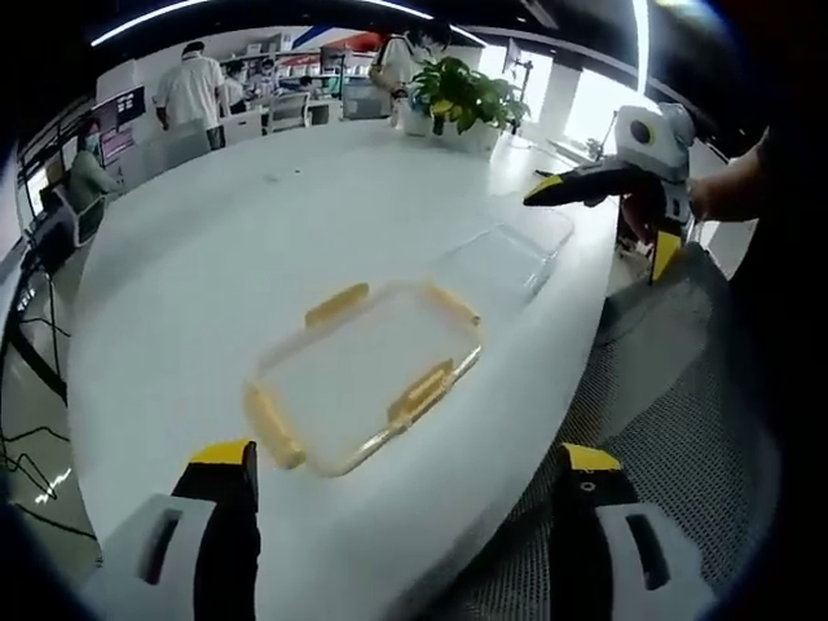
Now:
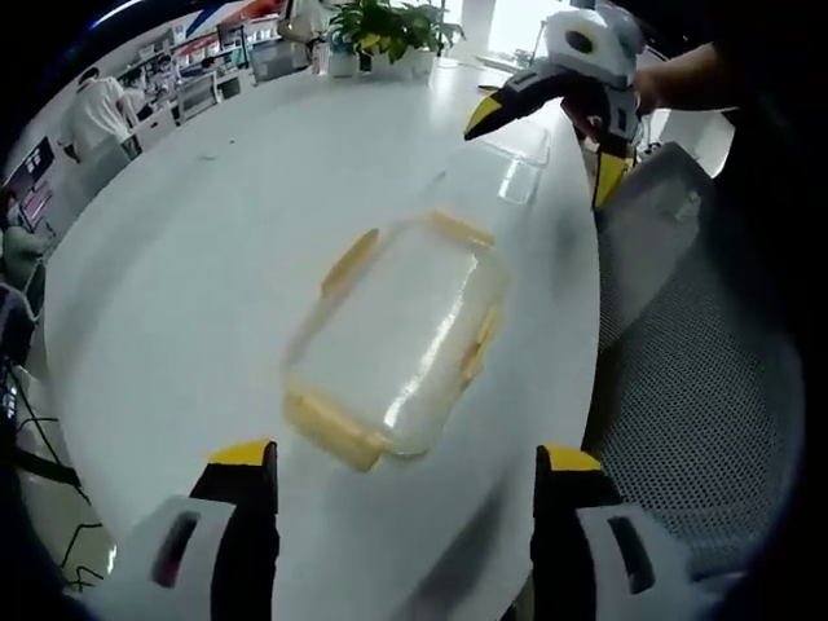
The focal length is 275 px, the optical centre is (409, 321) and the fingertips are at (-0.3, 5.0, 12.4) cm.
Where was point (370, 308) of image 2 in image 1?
[342, 348]
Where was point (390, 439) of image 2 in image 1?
[311, 451]
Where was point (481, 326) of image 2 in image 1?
[419, 385]
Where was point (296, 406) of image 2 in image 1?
[252, 397]
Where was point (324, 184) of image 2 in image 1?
[354, 233]
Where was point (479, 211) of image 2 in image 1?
[475, 290]
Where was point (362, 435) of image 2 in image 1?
[289, 439]
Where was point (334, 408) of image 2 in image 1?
[280, 412]
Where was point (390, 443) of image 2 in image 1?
[309, 453]
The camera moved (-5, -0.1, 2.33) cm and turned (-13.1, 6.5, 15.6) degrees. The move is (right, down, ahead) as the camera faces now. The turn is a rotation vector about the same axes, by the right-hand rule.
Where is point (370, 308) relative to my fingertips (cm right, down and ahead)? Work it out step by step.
Match in image 1: (342, 348)
Lens distortion: small
Without the rotation = (342, 348) rotated by (13.1, -6.5, -15.6) degrees = (310, 307)
Parallax in x = 310 − 370 = -60 px
Pixels from centre = 310 − 409 = -99 px
Depth = (focal length × move right − pixels from centre × move ahead) ÷ parallax = (275 × (-5) − (-99) × 2.33) ÷ (-60) = (-1375 − (-230.67)) ÷ (-60) = -1144.33 ÷ (-60) = 19.1 cm
Right of the camera = (x − centre x) × depth ÷ focal length = (370 − 409) × 19.1 ÷ 275 = -2.7 cm
Down from the camera = (y − centre y) × depth ÷ focal length = (308 − 321) × 19.1 ÷ 275 = -0.9 cm
Offset = (right, down, depth) − fingertips = (-2.7, -0.9, 19.1) − (-0.3, 5.0, 12.4) = (-2.4, -5.9, 6.7) cm
Between the fingers? no
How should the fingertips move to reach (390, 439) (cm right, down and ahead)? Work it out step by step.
Match in image 1: (311, 451)
Lens distortion: too large to triangulate
Depth by eye ≈ 14.9 cm
Right of the camera ≈ -1.1 cm
Down from the camera ≈ 6.9 cm
Offset = (right, down, depth) − fingertips = (-1.1, 6.9, 14.9) − (-0.3, 5.0, 12.4) = (-0.8, 1.9, 2.5) cm
Between the fingers? no
